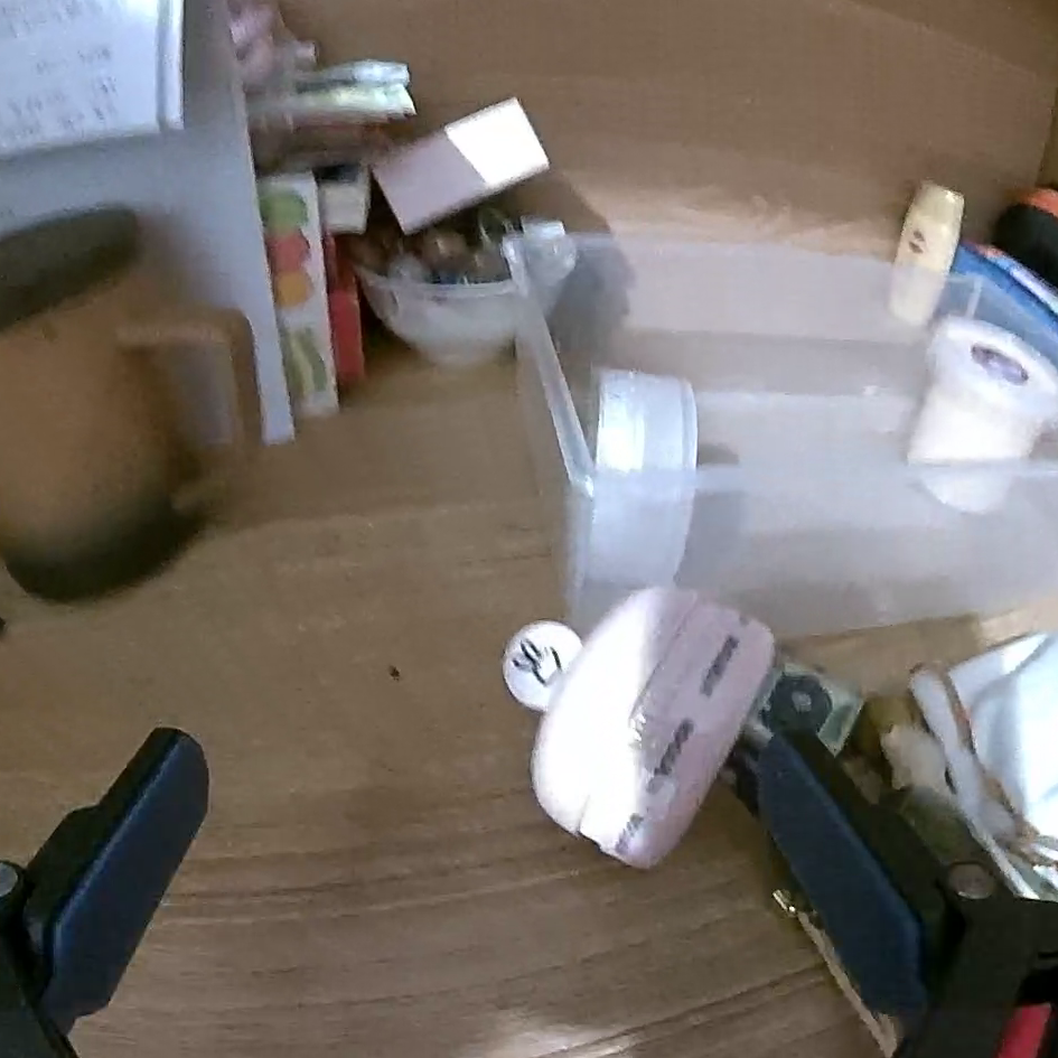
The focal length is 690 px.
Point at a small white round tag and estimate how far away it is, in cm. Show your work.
Pixel: (542, 658)
Endpoints: (513, 697), (558, 622)
Span in the image = √((558 − 513)² + (697 − 622)²) = 87 px
Actual span ≈ 2.1 cm
Depth = focal length × actual span ÷ span in the image = 690 × 2.1 ÷ 87 = 16.7 cm
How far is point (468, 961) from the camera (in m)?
0.138
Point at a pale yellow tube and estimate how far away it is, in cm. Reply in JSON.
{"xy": [928, 250], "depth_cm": 35.3}
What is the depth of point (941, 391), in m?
0.229
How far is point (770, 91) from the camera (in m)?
0.314
